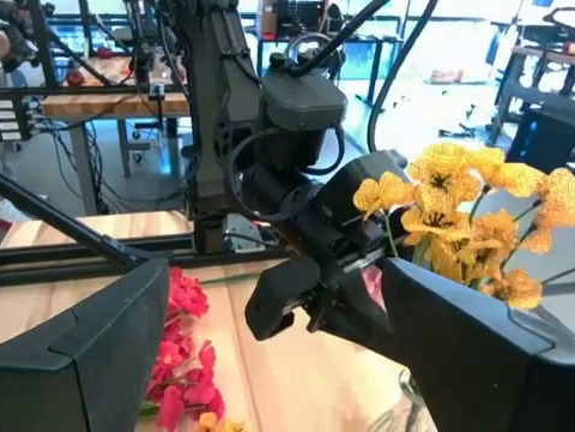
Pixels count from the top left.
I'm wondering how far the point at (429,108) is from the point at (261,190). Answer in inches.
173.0 in

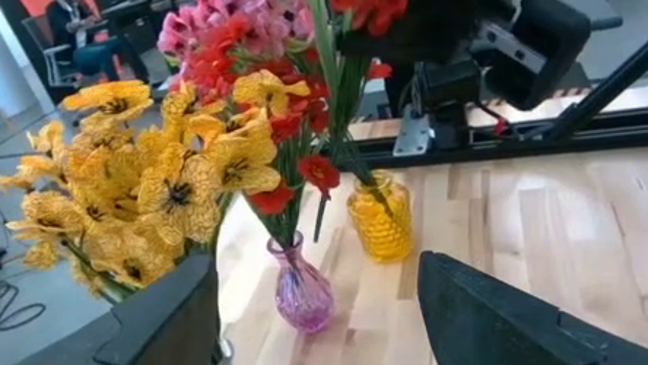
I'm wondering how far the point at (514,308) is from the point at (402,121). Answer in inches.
31.9 in

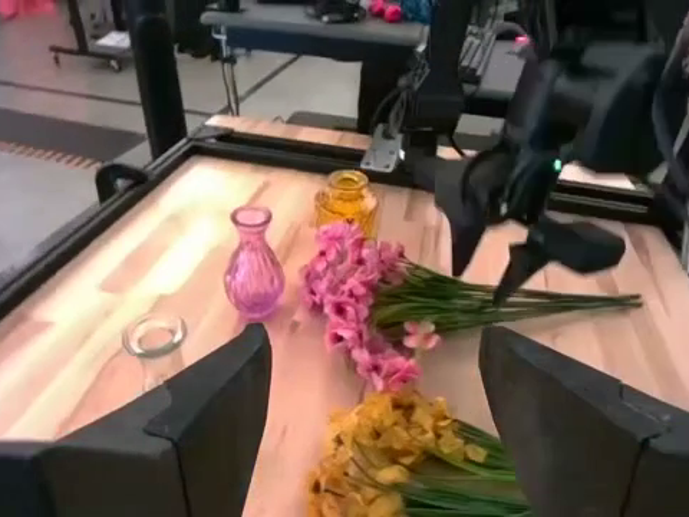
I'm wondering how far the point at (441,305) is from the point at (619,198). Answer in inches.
16.3 in

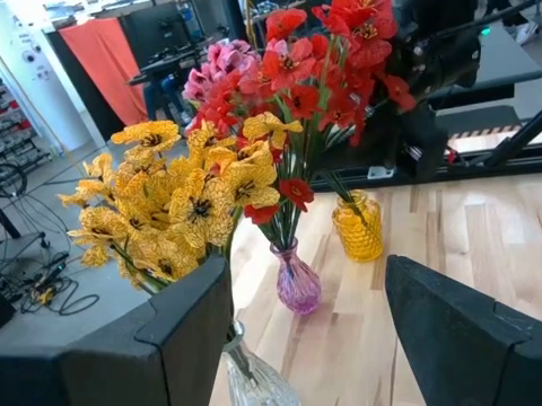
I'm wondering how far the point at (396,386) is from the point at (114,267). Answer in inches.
96.7 in

